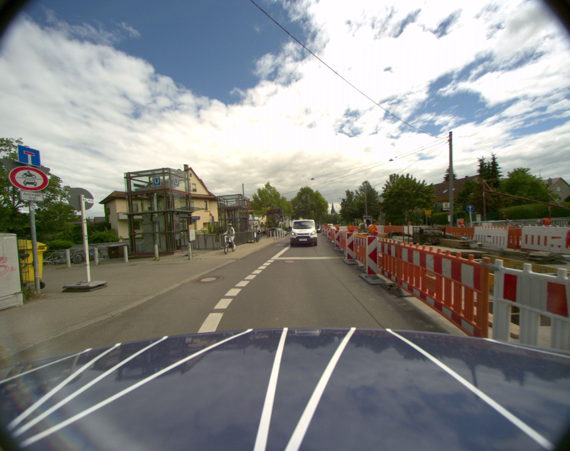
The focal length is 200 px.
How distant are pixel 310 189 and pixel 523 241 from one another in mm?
41094

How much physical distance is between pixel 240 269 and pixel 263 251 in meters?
5.32

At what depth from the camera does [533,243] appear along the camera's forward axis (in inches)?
310

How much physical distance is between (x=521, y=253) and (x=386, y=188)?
40.4m

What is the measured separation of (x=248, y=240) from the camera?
1803 cm

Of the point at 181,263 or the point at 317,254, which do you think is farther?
the point at 317,254

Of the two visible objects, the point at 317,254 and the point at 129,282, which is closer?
the point at 129,282

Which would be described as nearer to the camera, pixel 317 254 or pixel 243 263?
pixel 243 263

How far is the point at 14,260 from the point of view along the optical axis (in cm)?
421

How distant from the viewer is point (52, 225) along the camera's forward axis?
1390cm

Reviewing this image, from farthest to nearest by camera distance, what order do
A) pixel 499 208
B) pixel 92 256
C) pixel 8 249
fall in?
pixel 499 208
pixel 92 256
pixel 8 249

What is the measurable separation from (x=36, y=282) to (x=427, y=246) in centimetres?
1590

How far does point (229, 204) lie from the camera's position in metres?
22.0

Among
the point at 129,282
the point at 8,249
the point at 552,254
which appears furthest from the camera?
the point at 552,254

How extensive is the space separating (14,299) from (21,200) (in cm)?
228

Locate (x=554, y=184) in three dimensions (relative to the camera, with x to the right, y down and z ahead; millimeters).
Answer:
(68031, -10982, 50807)

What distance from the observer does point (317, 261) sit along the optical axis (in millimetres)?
9132

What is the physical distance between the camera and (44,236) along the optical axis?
1410 cm

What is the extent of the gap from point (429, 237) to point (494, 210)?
68.8 feet

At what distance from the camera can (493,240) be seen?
9220mm

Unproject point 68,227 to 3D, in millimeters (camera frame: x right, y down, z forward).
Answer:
(-18000, -28, 16568)

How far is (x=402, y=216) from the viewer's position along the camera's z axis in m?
40.9

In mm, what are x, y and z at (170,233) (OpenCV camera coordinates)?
(-6482, 335, 11178)
